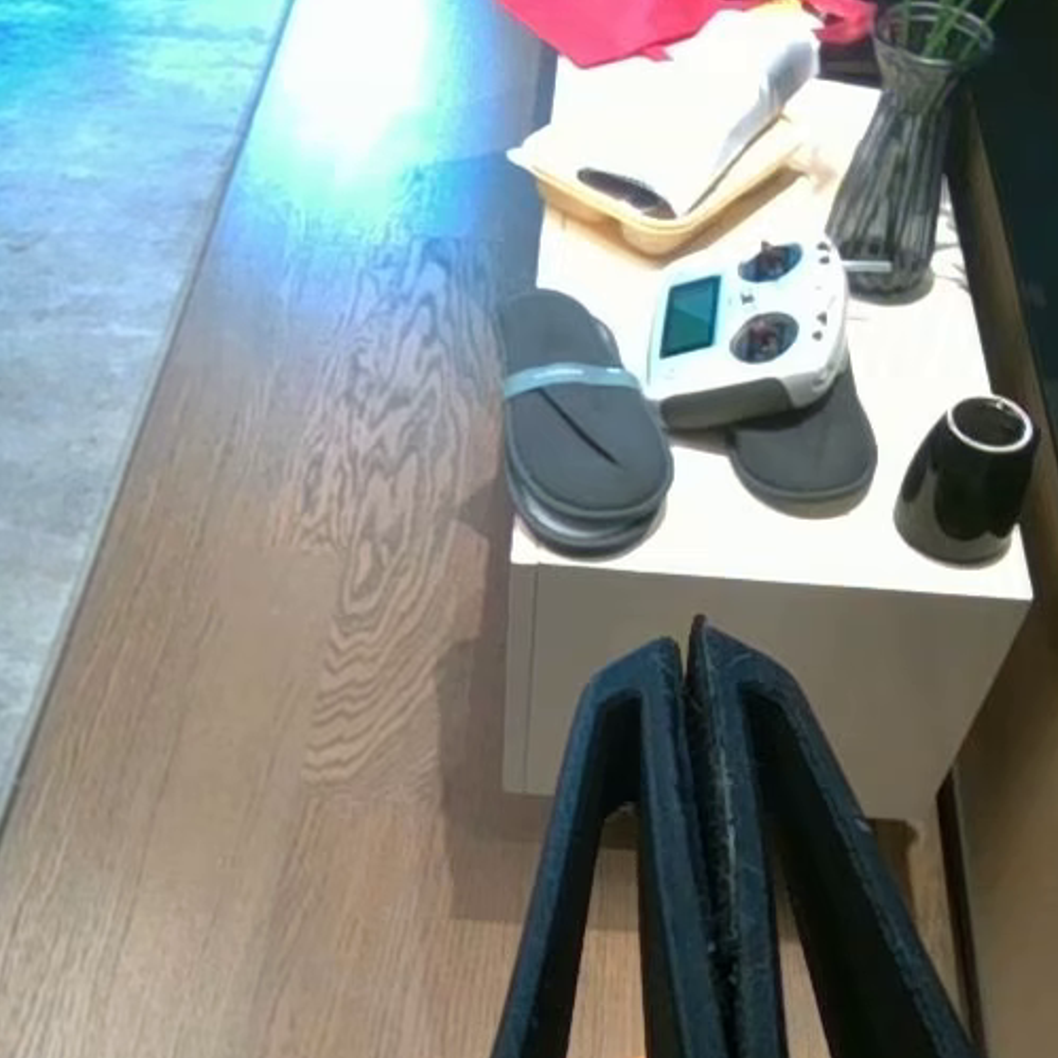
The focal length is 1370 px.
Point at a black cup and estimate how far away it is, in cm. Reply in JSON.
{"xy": [963, 482], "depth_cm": 97.0}
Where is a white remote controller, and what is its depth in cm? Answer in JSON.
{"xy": [747, 338], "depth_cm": 104.3}
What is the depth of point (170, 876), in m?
1.265
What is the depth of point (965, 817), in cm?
126.7
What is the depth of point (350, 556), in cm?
151.8
